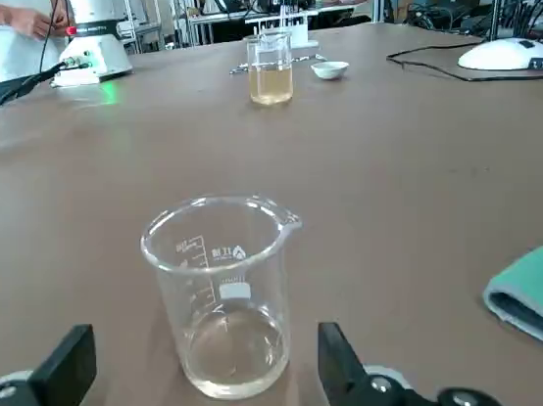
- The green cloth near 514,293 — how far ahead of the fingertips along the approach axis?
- 23 mm
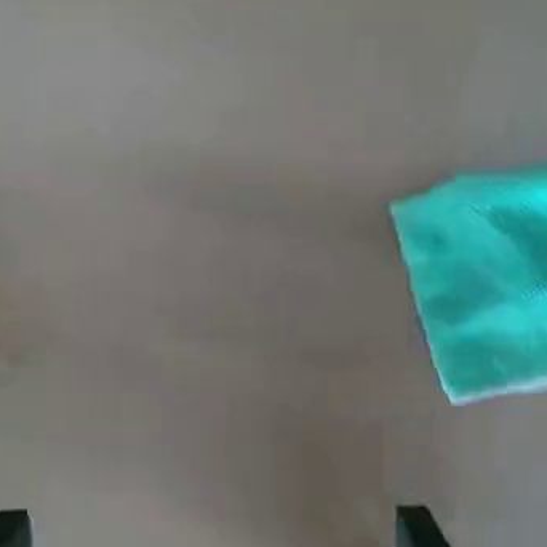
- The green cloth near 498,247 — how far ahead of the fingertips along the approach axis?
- 245 mm
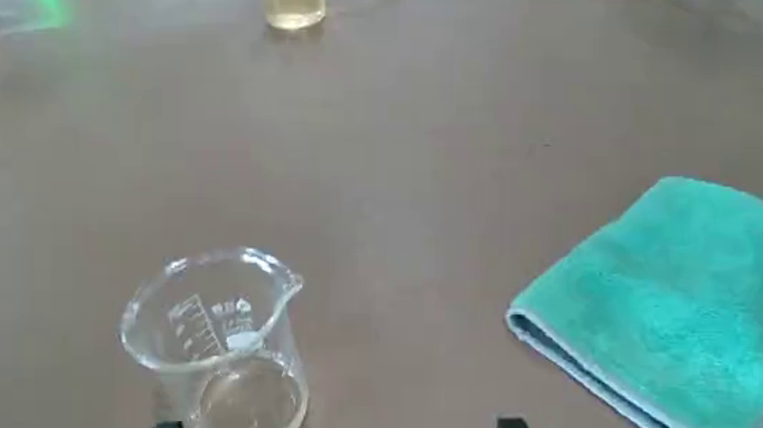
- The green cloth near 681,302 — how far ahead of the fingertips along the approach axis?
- 95 mm
